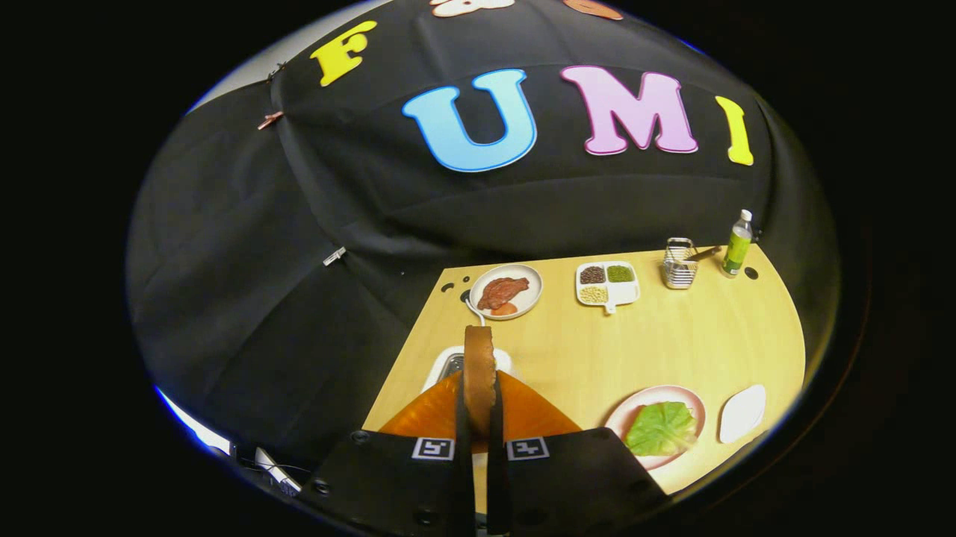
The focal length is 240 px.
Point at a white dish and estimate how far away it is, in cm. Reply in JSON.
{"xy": [516, 271], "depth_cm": 70.1}
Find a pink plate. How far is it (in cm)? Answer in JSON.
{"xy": [659, 394], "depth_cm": 29.8}
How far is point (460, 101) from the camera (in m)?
0.45
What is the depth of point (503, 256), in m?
0.79
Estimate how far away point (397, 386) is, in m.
0.52
